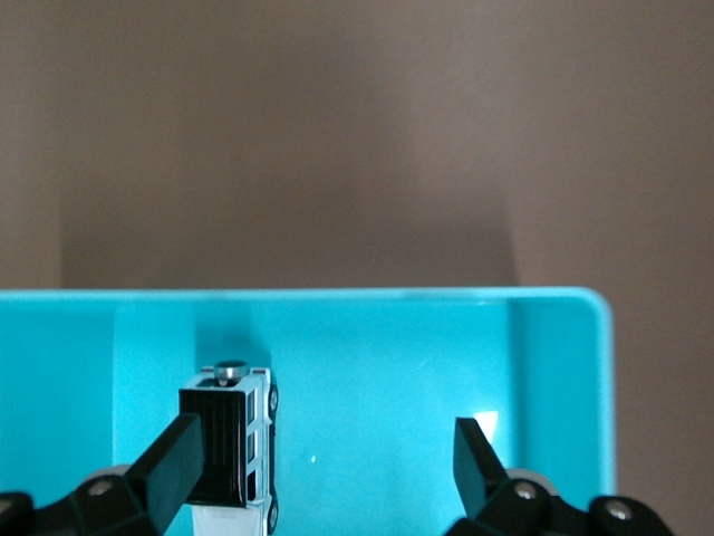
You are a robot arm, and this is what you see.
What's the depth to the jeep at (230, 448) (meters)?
0.236 meters.
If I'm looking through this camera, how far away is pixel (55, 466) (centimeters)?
26.5 centimeters.
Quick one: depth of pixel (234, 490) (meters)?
0.236 meters.
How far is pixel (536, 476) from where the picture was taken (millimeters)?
191 millimeters.
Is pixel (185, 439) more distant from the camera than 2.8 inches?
Yes.
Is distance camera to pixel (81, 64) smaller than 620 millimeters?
Yes.
